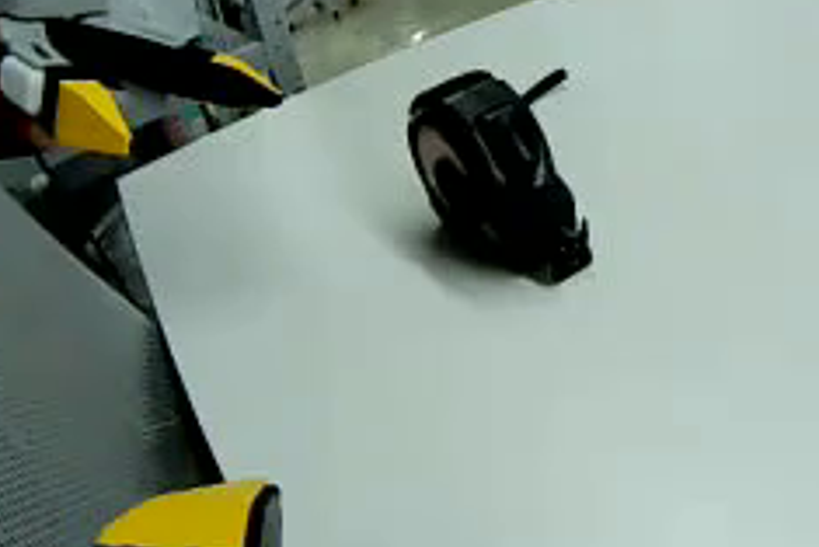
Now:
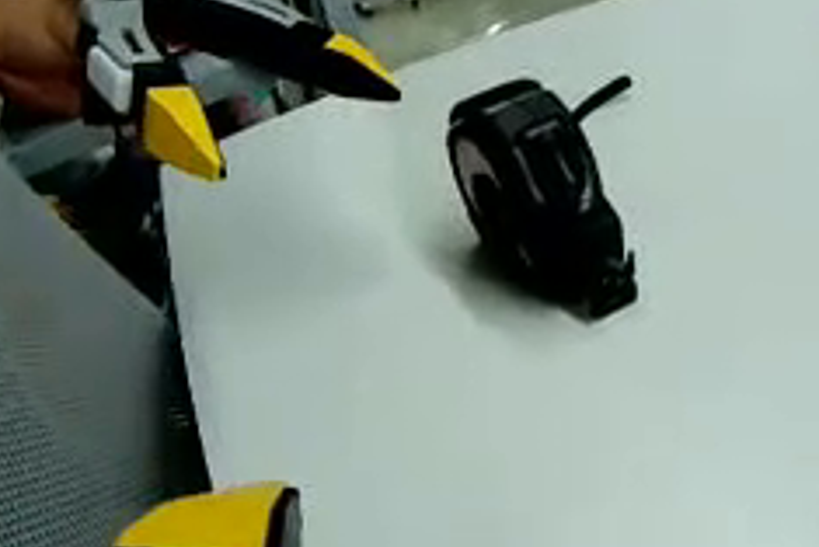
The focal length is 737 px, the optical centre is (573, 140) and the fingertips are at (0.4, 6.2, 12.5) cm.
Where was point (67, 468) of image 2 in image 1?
[76, 466]
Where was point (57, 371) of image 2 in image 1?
[53, 371]
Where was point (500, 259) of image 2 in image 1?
[462, 238]
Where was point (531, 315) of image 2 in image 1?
[496, 287]
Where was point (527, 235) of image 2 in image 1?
[490, 213]
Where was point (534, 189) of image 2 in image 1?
[495, 169]
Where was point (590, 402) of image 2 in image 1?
[559, 377]
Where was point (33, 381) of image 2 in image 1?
[32, 382]
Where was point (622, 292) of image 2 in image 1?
[579, 256]
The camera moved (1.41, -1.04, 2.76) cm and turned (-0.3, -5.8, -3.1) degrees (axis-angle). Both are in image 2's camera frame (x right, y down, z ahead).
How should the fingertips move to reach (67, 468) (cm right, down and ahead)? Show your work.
Match in image 1: (76, 466)
Lens distortion: too large to triangulate
Estimated depth ≈ 20.6 cm
Right of the camera ≈ -18.8 cm
Down from the camera ≈ 12.2 cm
Offset = (right, down, depth) - fingertips = (-18.8, 12.2, 20.6) - (0.4, 6.2, 12.5) = (-19.2, 6.0, 8.1) cm
Between the fingers? no
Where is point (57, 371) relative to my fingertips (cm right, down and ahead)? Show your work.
Match in image 1: (53, 371)
Lens distortion: large, but it mostly cancels out here
Corrected for the turn = (53, 371) rotated by (0.3, 5.8, 3.1) degrees = (148, 328)
Shift in x = 148 - 57 = 91 px
Pixels from centre = 148 - 573 = -425 px
Depth = (focal length × move right - pixels from centre × move ahead) / shift = (737 × 1.41 - (-425) × 2.76) / 91 = (1039.17 - (-1173)) / 91 = 2212.17 / 91 = 24.3 cm
Right of the camera ≈ -21.7 cm
Down from the camera ≈ 9.7 cm
Offset = (right, down, depth) - fingertips = (-21.7, 9.7, 24.3) - (0.4, 6.2, 12.5) = (-22.1, 3.5, 11.8) cm
Between the fingers? no
